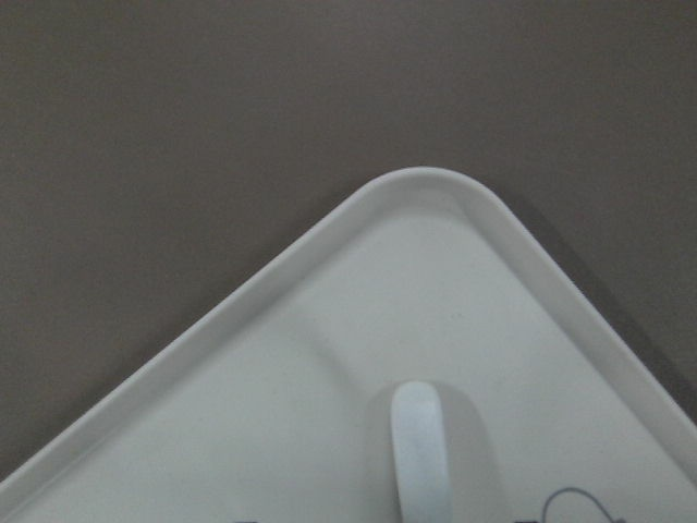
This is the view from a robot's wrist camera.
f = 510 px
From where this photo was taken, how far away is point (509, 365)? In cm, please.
17.6 centimetres.

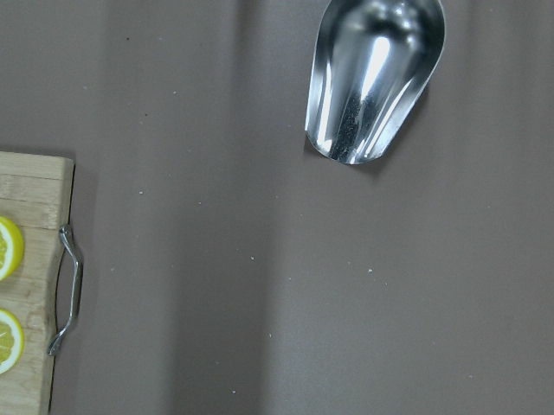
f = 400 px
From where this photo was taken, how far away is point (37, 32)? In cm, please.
37.6 centimetres.

